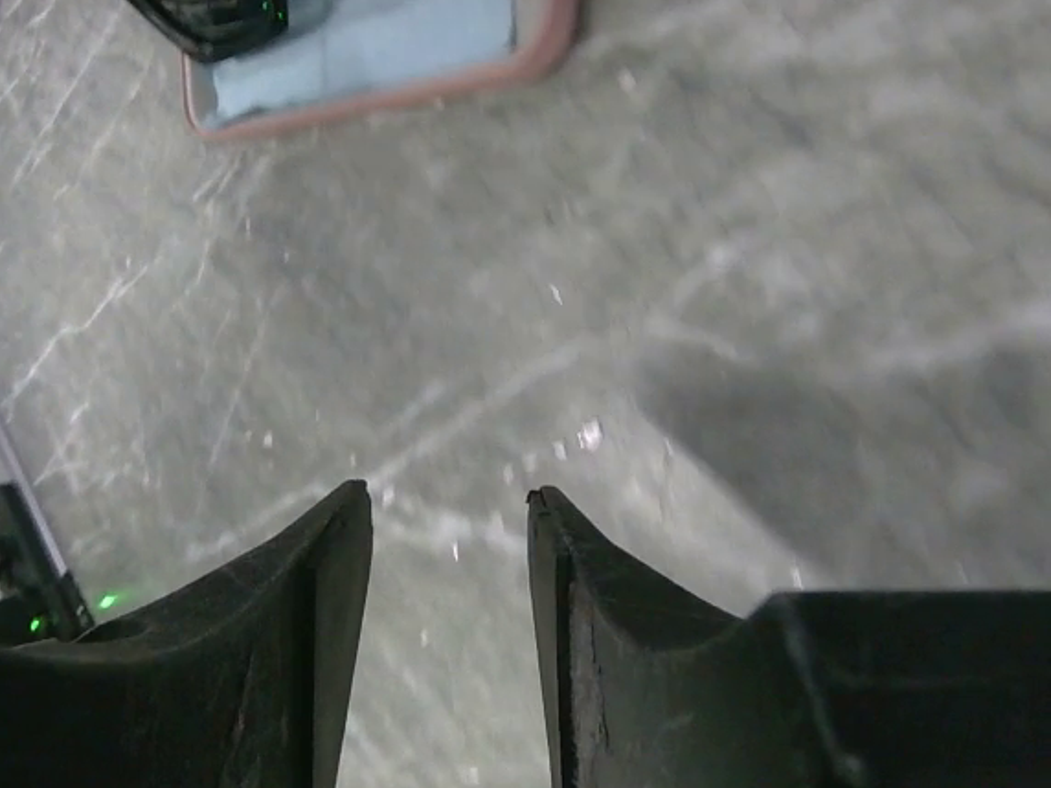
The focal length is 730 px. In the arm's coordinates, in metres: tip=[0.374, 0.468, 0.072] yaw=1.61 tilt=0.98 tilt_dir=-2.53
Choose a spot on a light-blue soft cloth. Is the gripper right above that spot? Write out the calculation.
Light-blue soft cloth: at (395, 33)
Going straight down, the gripper lands at: (600, 454)
Error right in the picture ~ -0.070 m
Error up in the picture ~ 0.124 m
Picture right, in the arm's axes = (cos(yaw), sin(yaw)) = (cos(1.61), sin(1.61)) = (-0.039, 0.999)
Picture up, in the arm's axes = (-sin(yaw), cos(yaw)) = (-0.999, -0.039)
Move = error right * picture right + error up * picture up = -0.070 * (-0.039, 0.999) + 0.124 * (-0.999, -0.039) = (-0.121, -0.075) m
Goal = tip + move = (0.374, 0.468) + (-0.121, -0.075) = (0.253, 0.393) m
Length of the move = sqrt((-0.121)**2 + (-0.075)**2) = 0.142 m
Lined up (within 0.02 m)? 0.142 >= 0.02, so no
